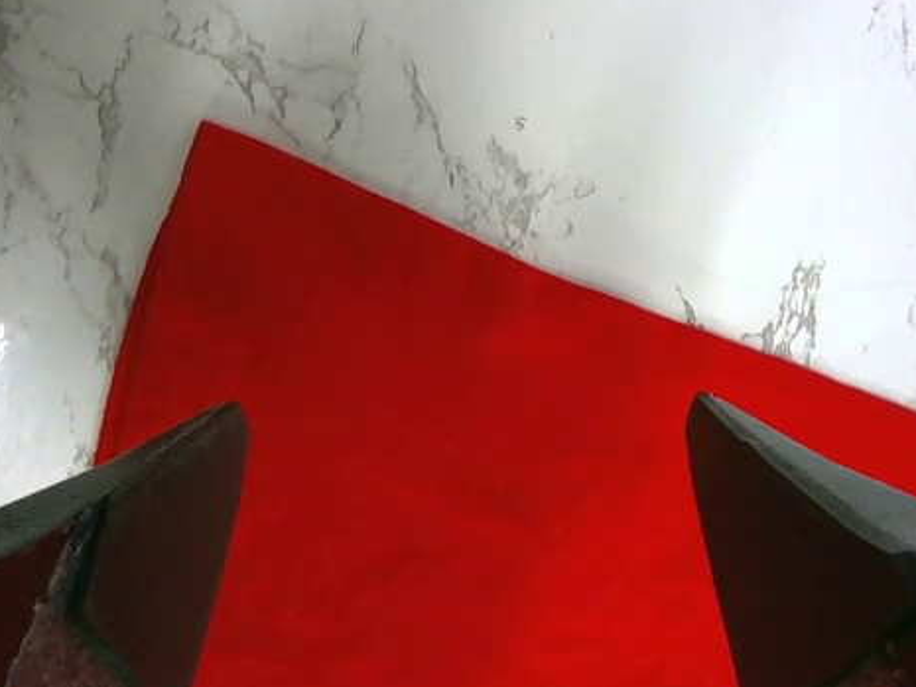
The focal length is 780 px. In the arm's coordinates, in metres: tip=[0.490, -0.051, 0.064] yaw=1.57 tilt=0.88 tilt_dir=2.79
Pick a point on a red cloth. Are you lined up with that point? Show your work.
Red cloth: pixel (481, 518)
Where the gripper would land if lowered straight down: (390, 387)
Error right in the picture ≈ 0.026 m
Error up in the picture ≈ -0.038 m
Picture right, in the arm's axes = (cos(yaw), sin(yaw)) = (cos(1.57), sin(1.57)) = (0.001, 1.000)
Picture up, in the arm's axes = (-sin(yaw), cos(yaw)) = (-1.000, 0.001)
Move = error right × picture right + error up × picture up = 0.026 × (0.001, 1.000) + (-0.038) × (-1.000, 0.001) = (0.038, 0.026) m
Goal = tip + move = (0.490, -0.051) + (0.038, 0.026) = (0.528, -0.025) m
Length of the move = √(0.038² + 0.026²) = 0.046 m
Lined up (within 0.02 m)? 0.046 ≥ 0.02, so no
